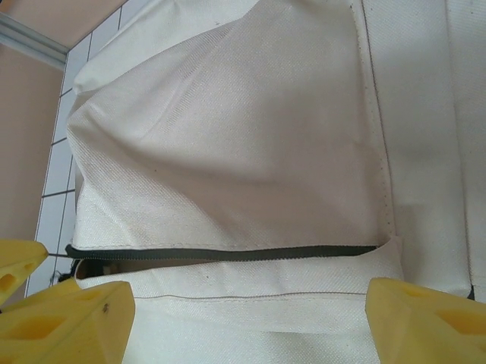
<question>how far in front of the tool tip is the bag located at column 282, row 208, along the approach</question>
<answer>2.5 inches</answer>
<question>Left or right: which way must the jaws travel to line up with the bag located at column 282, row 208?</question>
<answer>right</answer>
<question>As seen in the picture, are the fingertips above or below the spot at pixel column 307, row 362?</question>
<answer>above</answer>
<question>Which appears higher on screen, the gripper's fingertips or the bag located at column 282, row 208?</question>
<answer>the bag located at column 282, row 208</answer>
